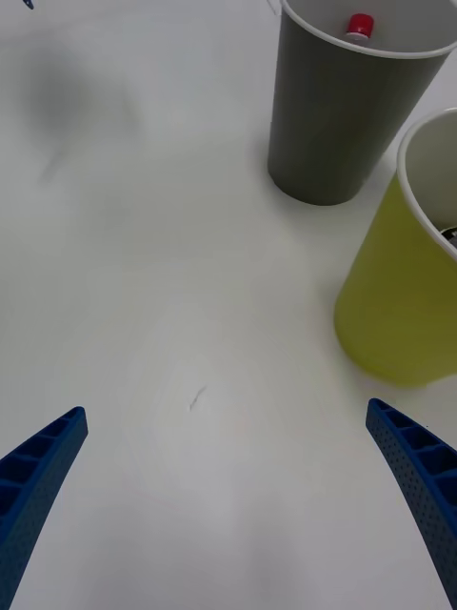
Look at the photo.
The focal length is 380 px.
**Question:** Which is farther out, the point at (192, 66) or the gray bin at (333, 106)?
**Answer:** point at (192, 66)

**Question:** I'd like the distance from the camera to the point at (98, 233). In inches, please.
**Answer:** 19.0

**Question:** What's the length of the vector from the green bin at (404, 286) to the gray bin at (333, 106)? In inches, please.
**Answer:** 9.3

**Question:** Estimate depth: the green bin at (404, 286). In inches, please.
**Answer:** 11.9

**Question:** Is the point at (148, 203) at a shallower depth than the point at (88, 19)? Answer yes or no.
**Answer:** Yes

